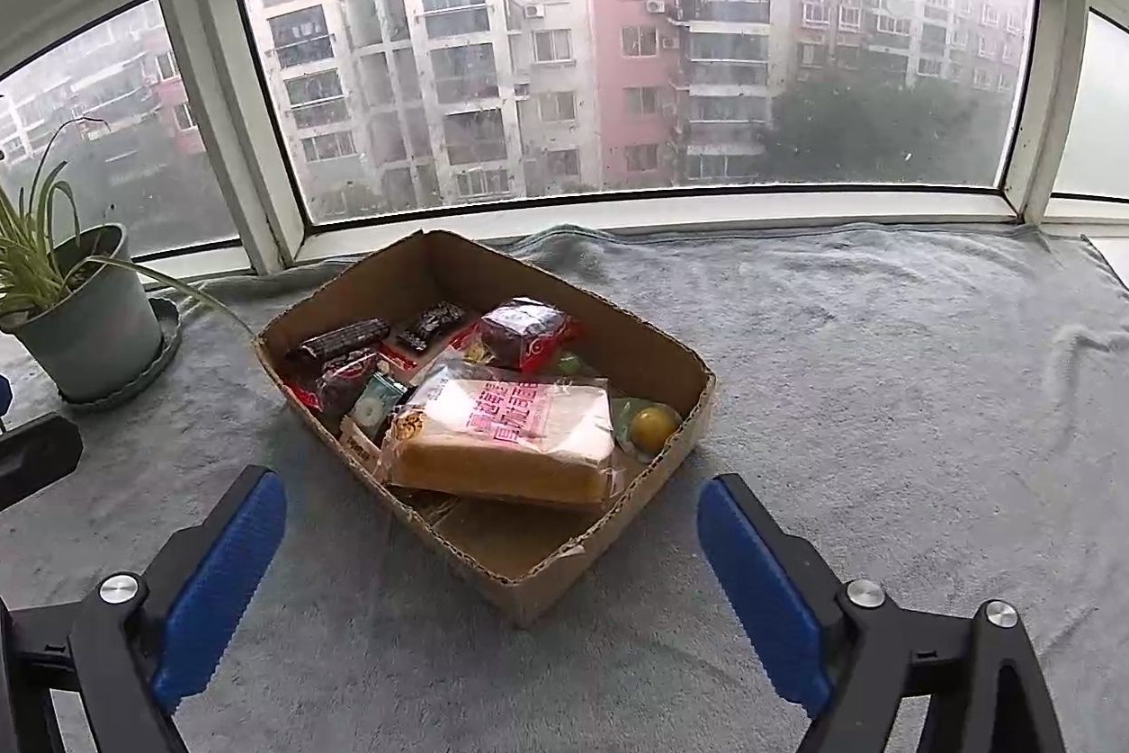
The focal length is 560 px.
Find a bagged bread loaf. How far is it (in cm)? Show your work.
Position in the image: (481, 431)
Endpoints: (395, 419), (613, 450)
Size in pixels = sqrt((613 - 395)^2 + (450 - 419)^2) = 220 px
Physical size: about 10.9 cm
Distance = focal length * physical size / size in pixels = 560 * 10.9 / 220 = 27.7 cm
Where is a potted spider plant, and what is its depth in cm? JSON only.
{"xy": [71, 297], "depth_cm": 34.6}
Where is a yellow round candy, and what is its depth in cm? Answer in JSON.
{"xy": [651, 427], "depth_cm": 29.9}
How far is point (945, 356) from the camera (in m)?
0.33
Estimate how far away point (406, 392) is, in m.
0.35
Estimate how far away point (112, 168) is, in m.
0.49
